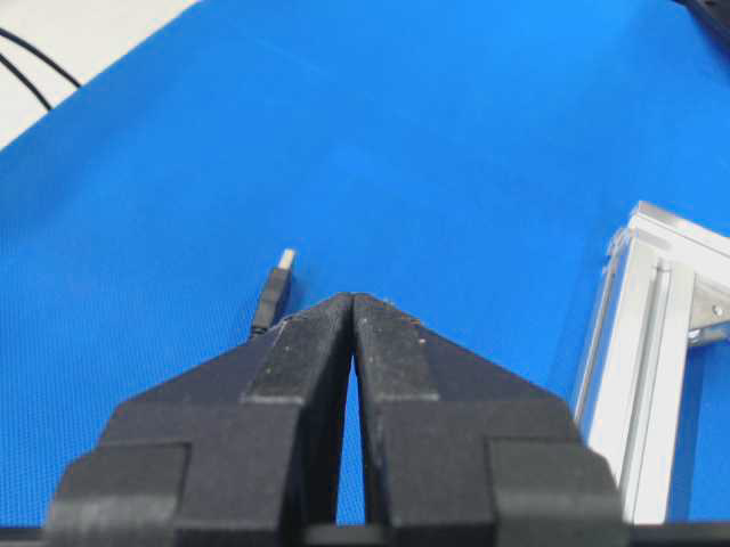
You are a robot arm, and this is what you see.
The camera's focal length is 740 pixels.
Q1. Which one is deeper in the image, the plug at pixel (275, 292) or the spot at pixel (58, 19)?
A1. spot at pixel (58, 19)

